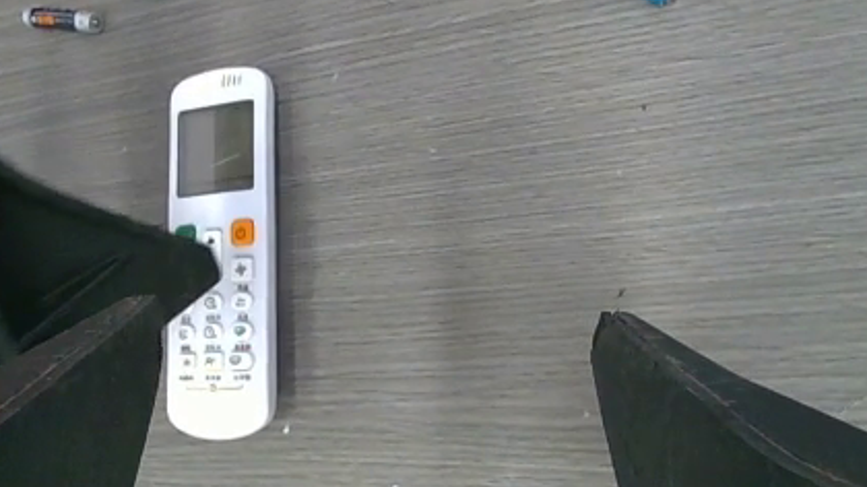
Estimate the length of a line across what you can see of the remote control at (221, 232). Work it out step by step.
Physical span: about 14.3 cm
Edges: (221, 71), (221, 438)
Apparent span = 438 - 71 = 367 px
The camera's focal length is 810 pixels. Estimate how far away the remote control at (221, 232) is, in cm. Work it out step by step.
Distance = focal length * physical span / apparent span = 810 * 14.3 / 367 = 31.6 cm
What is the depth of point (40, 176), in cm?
37.8
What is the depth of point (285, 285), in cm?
32.4
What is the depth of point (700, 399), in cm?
10.0
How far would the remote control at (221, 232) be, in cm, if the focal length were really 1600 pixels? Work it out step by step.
Distance = focal length * physical span / apparent span = 1600 * 14.3 / 367 = 62.3 cm
